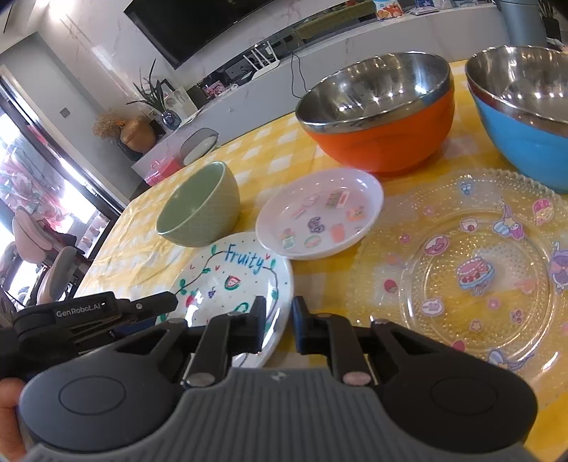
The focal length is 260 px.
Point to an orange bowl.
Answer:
(380,110)

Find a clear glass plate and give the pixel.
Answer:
(472, 270)

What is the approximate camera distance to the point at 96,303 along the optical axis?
13.9 cm

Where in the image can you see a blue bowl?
(522, 117)

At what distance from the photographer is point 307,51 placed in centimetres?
120.3

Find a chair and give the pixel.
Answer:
(53, 270)

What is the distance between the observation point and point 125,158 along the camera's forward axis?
2259 mm

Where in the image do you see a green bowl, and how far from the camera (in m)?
(202, 210), 0.214 m

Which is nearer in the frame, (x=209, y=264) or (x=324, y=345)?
(x=324, y=345)

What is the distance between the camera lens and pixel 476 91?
97 millimetres

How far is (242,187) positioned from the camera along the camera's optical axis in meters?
0.312

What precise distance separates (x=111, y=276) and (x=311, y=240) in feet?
1.287

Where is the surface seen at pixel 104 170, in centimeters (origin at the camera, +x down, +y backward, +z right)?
(-66.9, -210.8, -170.1)

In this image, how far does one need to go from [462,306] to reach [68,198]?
317.2 centimetres

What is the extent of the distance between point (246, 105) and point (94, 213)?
7.737 feet

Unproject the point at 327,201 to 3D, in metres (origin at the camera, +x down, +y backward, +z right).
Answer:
(-0.030, -0.204, 0.037)

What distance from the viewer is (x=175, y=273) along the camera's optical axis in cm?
27.6

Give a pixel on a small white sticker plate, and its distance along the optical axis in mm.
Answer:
(320, 213), 202 mm

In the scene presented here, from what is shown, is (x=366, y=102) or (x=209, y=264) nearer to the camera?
(x=366, y=102)

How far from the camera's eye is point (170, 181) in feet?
1.730

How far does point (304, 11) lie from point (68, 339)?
1.768 metres

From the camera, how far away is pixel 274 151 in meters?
0.326
